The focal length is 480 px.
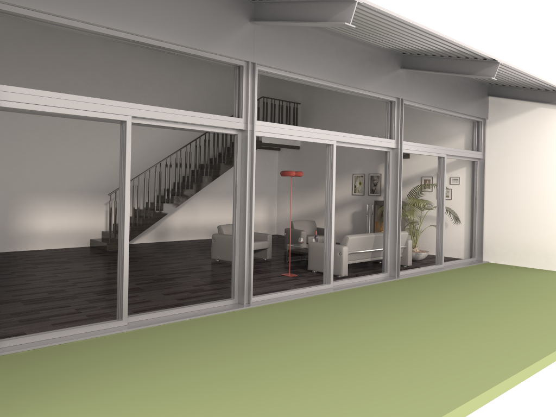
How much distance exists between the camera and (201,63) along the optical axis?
1465cm

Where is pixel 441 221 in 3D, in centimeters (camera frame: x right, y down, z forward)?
(317, 62, 935)

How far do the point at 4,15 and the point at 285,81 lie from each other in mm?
11325

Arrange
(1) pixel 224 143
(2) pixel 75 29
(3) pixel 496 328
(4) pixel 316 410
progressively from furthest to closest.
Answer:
(1) pixel 224 143, (3) pixel 496 328, (2) pixel 75 29, (4) pixel 316 410

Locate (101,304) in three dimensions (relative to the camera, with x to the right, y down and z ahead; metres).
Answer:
(-2.19, 1.43, 5.97)

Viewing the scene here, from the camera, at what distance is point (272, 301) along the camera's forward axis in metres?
6.25

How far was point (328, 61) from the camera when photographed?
697 centimetres

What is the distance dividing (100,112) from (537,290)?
6.79 m

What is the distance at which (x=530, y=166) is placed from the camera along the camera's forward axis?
31.9ft

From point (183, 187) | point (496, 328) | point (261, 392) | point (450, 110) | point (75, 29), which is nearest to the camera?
point (261, 392)

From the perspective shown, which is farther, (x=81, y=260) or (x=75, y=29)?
(x=81, y=260)

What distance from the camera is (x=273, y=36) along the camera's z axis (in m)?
6.26

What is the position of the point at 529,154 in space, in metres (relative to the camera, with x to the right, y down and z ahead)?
(5.08, -0.72, 9.73)

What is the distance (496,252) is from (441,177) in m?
2.30

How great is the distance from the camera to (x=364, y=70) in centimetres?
753

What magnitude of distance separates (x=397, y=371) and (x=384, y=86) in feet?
16.8

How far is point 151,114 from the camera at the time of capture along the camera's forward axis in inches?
205

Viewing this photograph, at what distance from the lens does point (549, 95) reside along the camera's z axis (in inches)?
372

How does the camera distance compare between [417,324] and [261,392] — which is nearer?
[261,392]

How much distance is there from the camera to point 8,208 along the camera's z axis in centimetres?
1033

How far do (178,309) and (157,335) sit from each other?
769mm

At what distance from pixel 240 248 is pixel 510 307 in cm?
361

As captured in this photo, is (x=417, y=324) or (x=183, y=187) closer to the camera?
(x=417, y=324)
